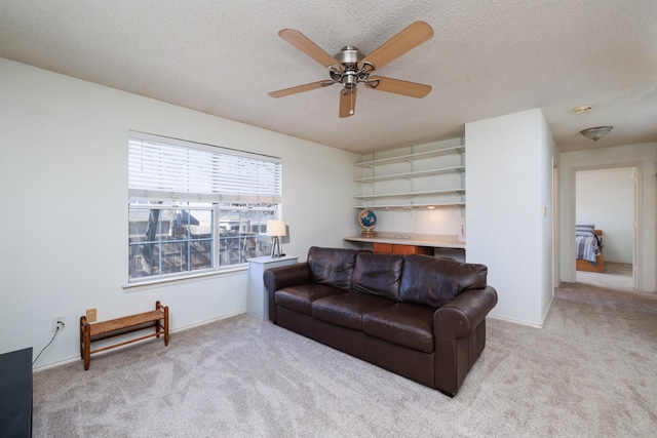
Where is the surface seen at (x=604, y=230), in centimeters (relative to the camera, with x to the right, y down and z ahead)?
(686, 28, 720)

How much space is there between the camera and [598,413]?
181 cm

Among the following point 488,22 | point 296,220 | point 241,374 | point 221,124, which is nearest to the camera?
point 488,22

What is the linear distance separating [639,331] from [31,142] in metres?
6.00

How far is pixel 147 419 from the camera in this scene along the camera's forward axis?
179cm

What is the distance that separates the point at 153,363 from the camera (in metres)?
2.45

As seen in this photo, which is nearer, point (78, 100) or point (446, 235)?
point (78, 100)

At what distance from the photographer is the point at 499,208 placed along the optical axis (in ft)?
11.4

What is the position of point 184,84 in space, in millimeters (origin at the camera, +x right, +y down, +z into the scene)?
(-1325, -1236, 2656)

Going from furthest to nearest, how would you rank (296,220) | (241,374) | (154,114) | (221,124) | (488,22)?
(296,220) > (221,124) > (154,114) > (241,374) > (488,22)

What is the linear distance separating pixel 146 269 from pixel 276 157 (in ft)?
6.99

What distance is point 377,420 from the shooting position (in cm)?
178

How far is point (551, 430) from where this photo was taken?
168 centimetres

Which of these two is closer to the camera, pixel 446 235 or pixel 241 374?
pixel 241 374

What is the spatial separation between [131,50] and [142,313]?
2335 mm

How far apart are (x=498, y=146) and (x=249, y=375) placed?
3.59 m

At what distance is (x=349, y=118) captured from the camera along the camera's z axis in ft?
11.7

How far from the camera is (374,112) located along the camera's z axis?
3.35 m

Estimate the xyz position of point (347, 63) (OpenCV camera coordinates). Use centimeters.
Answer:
(13, -107, 197)

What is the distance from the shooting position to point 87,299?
2.59 m

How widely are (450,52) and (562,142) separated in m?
3.70

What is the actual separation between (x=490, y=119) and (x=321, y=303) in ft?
9.65

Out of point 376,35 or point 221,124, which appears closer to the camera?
point 376,35
